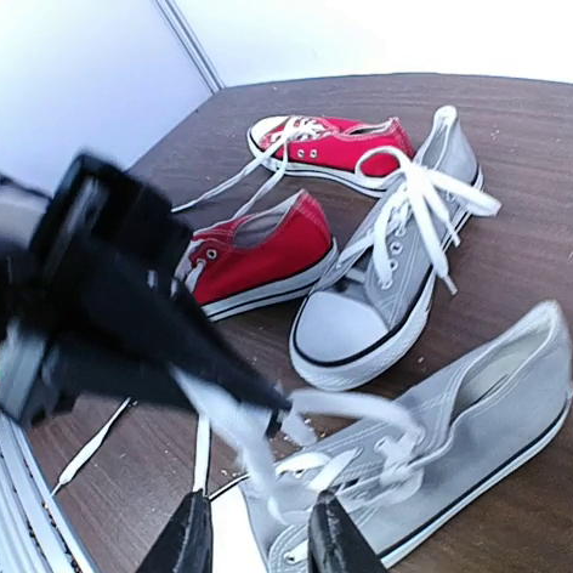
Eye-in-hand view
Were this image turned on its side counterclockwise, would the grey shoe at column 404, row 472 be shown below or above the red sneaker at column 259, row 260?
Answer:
above
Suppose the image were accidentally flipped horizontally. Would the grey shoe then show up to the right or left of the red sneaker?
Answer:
left
